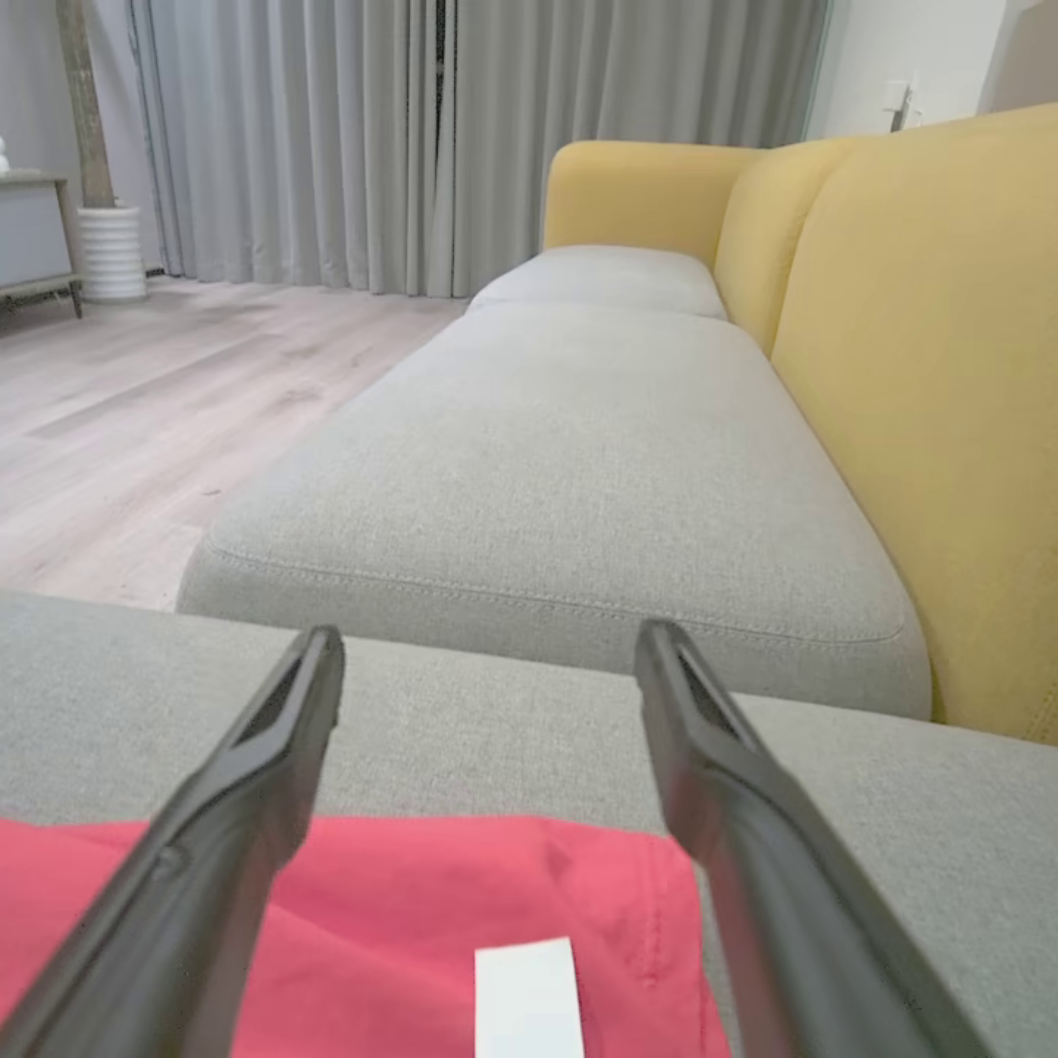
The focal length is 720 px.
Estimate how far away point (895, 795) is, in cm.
29.6
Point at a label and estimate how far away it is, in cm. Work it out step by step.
Location: (528, 999)
Edge pixels: (476, 997), (578, 997)
Span in pixels = 578 − 476 = 102 px
Real span ≈ 2.5 cm
Distance from the camera = focal length × real span / span in pixels = 720 × 2.5 / 102 = 17.6 cm
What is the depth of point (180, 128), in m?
3.324
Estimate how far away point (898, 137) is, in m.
0.998
